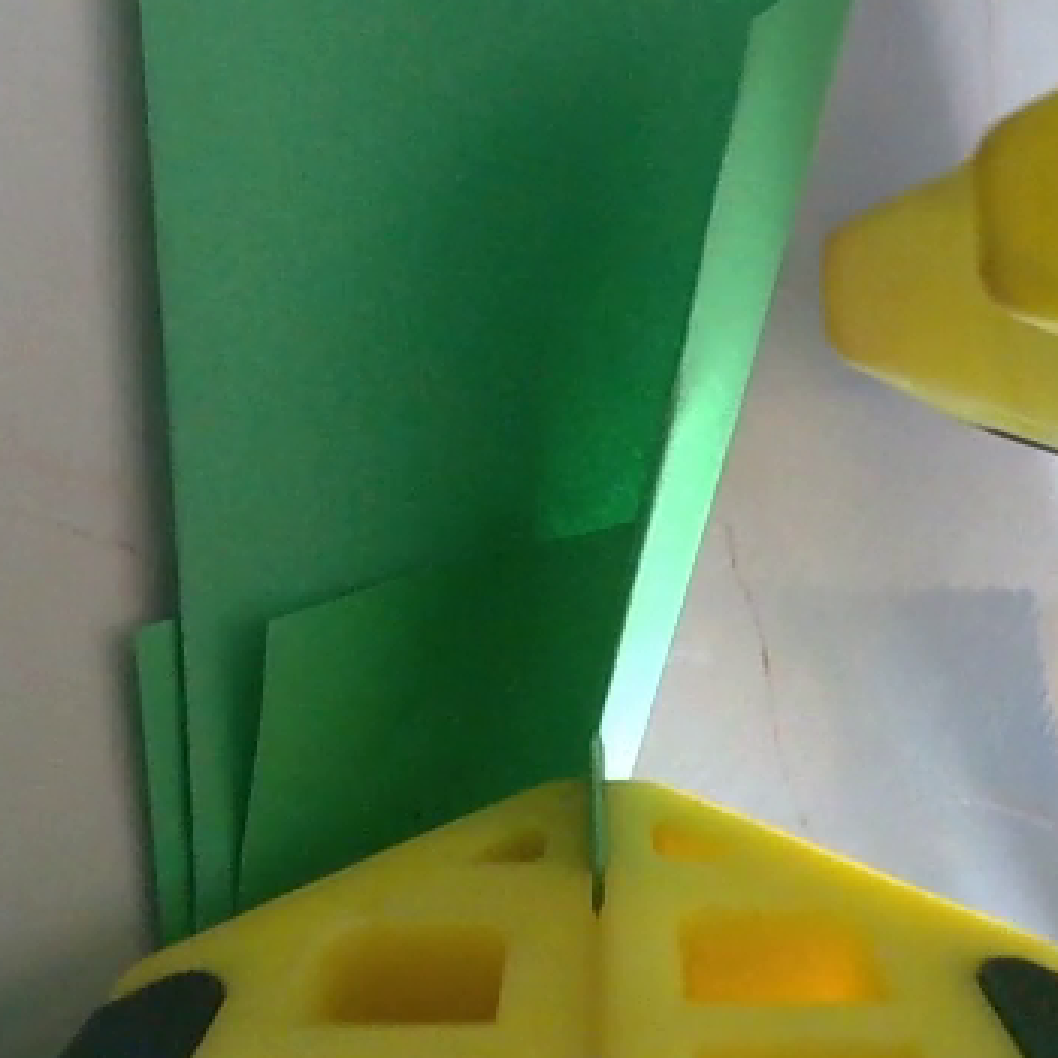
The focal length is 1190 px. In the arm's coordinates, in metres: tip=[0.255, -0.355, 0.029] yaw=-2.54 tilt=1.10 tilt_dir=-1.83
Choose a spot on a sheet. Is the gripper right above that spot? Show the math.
Sheet: pixel (430, 222)
Where the gripper would land: (457, 825)
Error right in the picture ≈ -0.013 m
Error up in the picture ≈ 0.049 m
Picture right, in the arm's axes = (cos(yaw), sin(yaw)) = (cos(-2.54), sin(-2.54)) = (-0.824, -0.566)
Picture up, in the arm's axes = (-sin(yaw), cos(yaw)) = (0.566, -0.824)
Move = error right × picture right + error up × picture up = -0.013 × (-0.824, -0.566) + 0.049 × (0.566, -0.824) = (0.038, -0.033) m
Target = tip + move = (0.255, -0.355) + (0.038, -0.033) = (0.293, -0.388) m
Length of the move = √(0.038² + (-0.033)²) = 0.050 m
Lined up (within 0.02 m)? 0.050 ≥ 0.02, so no
